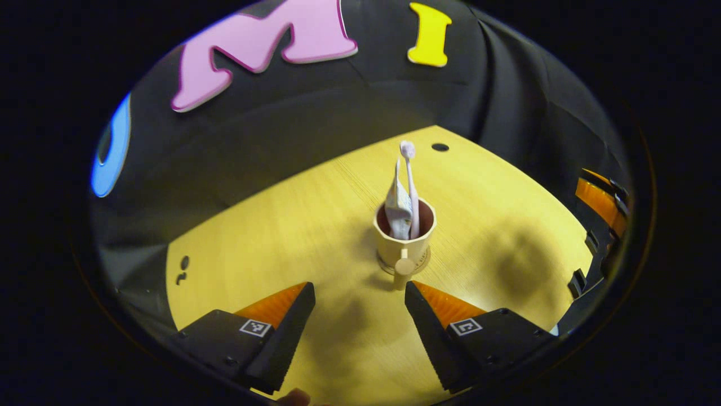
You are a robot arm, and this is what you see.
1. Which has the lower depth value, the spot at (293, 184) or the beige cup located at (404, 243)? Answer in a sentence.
When the spot at (293, 184) and the beige cup located at (404, 243) are compared by distance to the camera, the closer is the beige cup located at (404, 243).
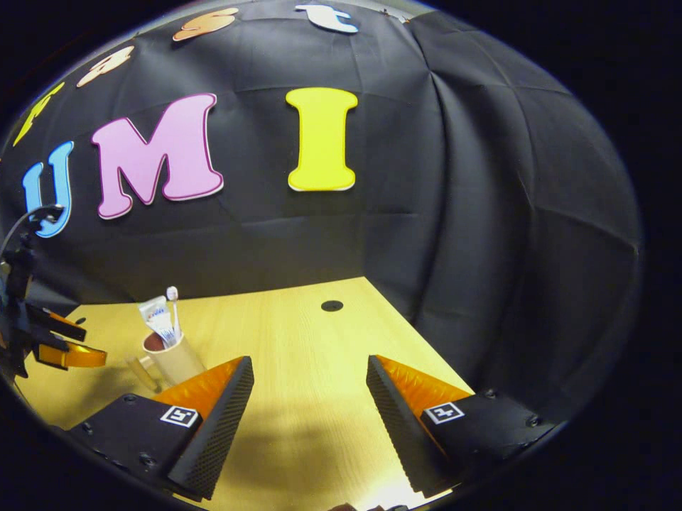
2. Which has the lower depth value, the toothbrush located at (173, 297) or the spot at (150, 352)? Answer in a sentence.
When the toothbrush located at (173, 297) and the spot at (150, 352) are compared by distance to the camera, the closer is the spot at (150, 352).
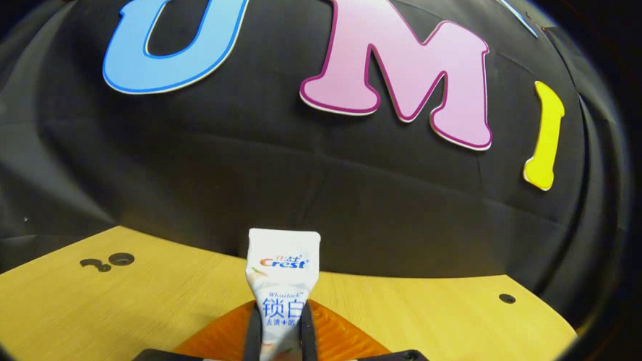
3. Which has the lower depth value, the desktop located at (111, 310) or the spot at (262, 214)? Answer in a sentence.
When the desktop located at (111, 310) and the spot at (262, 214) are compared by distance to the camera, the closer is the desktop located at (111, 310).
